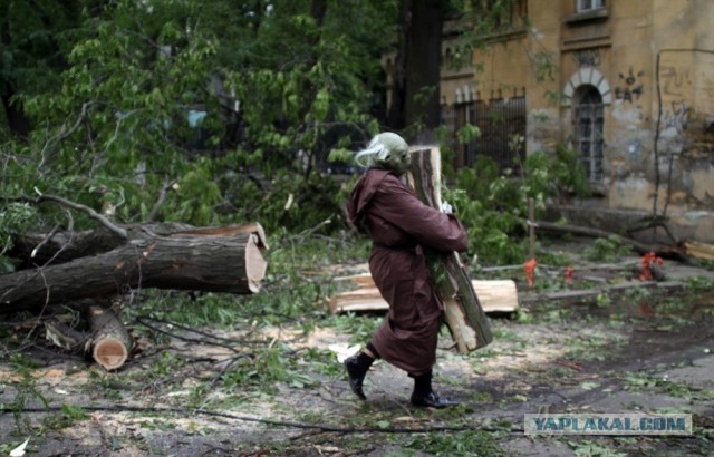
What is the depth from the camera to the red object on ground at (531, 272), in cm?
1103.5
